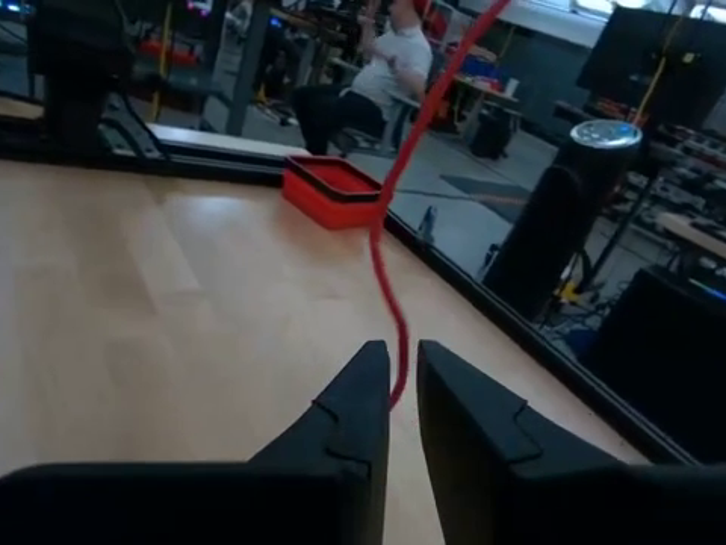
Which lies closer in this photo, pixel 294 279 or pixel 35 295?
pixel 35 295

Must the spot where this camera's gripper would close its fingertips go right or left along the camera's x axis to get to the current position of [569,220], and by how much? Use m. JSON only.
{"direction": "right", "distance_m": 0.398}

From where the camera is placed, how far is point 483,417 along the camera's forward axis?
0.07m

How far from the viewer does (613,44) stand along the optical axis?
8.263ft

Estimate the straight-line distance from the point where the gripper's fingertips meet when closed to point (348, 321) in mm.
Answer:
335

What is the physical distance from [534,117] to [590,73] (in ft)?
7.71

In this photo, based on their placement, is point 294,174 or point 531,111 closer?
point 294,174

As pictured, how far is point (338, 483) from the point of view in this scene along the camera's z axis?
0.113ft

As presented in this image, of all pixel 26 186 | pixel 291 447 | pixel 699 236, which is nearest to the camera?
pixel 291 447

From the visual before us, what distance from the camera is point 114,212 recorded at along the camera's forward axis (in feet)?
1.51

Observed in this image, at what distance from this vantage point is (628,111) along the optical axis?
2.42 metres

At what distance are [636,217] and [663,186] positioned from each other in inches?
7.57

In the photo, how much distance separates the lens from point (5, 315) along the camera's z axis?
0.30 meters

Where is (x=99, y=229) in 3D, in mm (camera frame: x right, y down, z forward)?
(-233, -38, 427)

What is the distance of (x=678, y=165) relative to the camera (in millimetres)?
2437

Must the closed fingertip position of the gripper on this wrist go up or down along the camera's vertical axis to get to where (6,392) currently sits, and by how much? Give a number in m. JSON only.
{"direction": "down", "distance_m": 0.046}

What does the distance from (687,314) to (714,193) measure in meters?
0.89

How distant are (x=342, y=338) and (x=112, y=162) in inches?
13.01

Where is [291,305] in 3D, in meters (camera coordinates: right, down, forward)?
(-0.064, 0.029, 0.433)

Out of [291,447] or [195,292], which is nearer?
[291,447]

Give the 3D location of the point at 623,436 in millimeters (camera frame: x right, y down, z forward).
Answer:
(233, 147, 440)

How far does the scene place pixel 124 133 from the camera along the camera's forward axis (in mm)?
530

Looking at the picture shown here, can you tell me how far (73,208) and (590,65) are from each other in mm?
2845

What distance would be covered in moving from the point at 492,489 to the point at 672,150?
2.72 meters

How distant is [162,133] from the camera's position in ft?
2.14

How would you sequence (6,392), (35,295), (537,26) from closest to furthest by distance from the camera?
(6,392) < (35,295) < (537,26)

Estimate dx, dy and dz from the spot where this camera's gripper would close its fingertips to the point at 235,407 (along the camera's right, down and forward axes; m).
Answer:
(-0.090, 0.067, 0.199)
